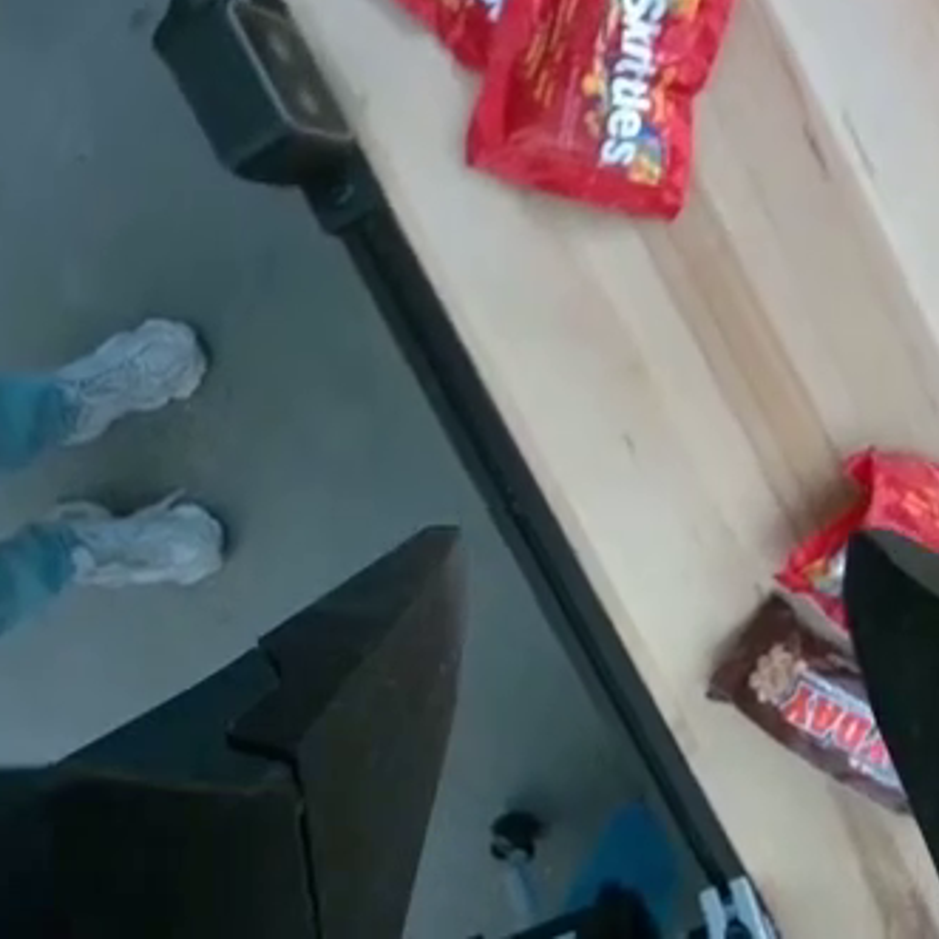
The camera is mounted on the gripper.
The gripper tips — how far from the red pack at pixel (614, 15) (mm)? 223 mm
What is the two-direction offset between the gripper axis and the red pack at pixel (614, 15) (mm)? 5 mm left, 73 mm up
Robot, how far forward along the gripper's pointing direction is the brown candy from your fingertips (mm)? 157 mm
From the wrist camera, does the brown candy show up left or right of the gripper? right
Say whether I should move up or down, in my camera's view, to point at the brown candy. down
